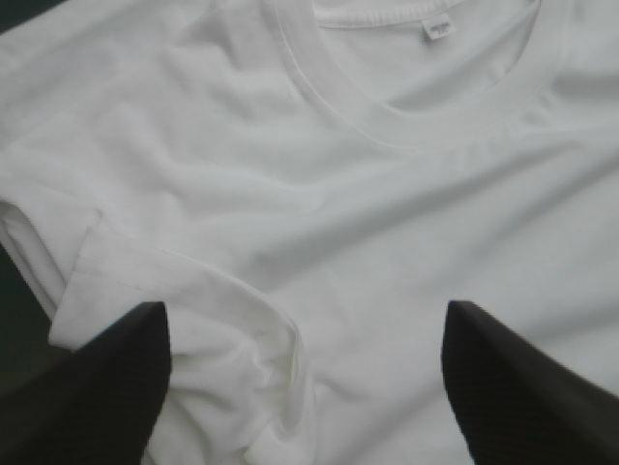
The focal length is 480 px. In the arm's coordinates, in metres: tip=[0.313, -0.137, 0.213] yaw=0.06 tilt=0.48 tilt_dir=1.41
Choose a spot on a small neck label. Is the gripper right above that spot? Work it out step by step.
Small neck label: at (437, 25)
Spot straight below the gripper: (280, 296)
Offset right in the picture ≈ 0.092 m
Offset up in the picture ≈ 0.149 m
Picture right, in the arm's axes = (cos(yaw), sin(yaw)) = (cos(0.06), sin(0.06)) = (0.998, 0.060)
Picture up, in the arm's axes = (-sin(yaw), cos(yaw)) = (-0.060, 0.998)
Move = offset right × picture right + offset up × picture up = 0.092 × (0.998, 0.060) + 0.149 × (-0.060, 0.998) = (0.083, 0.154) m
Goal = tip + move = (0.313, -0.137) + (0.083, 0.154) = (0.396, 0.017) m
Distance to move = √(0.083² + 0.154²) = 0.175 m
Lined up (within 0.02 m)? 0.175 ≥ 0.02, so no
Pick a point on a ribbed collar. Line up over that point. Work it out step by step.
Ribbed collar: at (387, 131)
Spot straight below the gripper: (280, 296)
Offset right in the picture ≈ 0.061 m
Offset up in the picture ≈ 0.088 m
Picture right, in the arm's axes = (cos(yaw), sin(yaw)) = (cos(0.06), sin(0.06)) = (0.998, 0.060)
Picture up, in the arm's axes = (-sin(yaw), cos(yaw)) = (-0.060, 0.998)
Move = offset right × picture right + offset up × picture up = 0.061 × (0.998, 0.060) + 0.088 × (-0.060, 0.998) = (0.056, 0.091) m
Goal = tip + move = (0.313, -0.137) + (0.056, 0.091) = (0.369, -0.046) m
Distance to move = √(0.056² + 0.091²) = 0.107 m
Lined up already (within 0.02 m)? 0.107 ≥ 0.02, so no
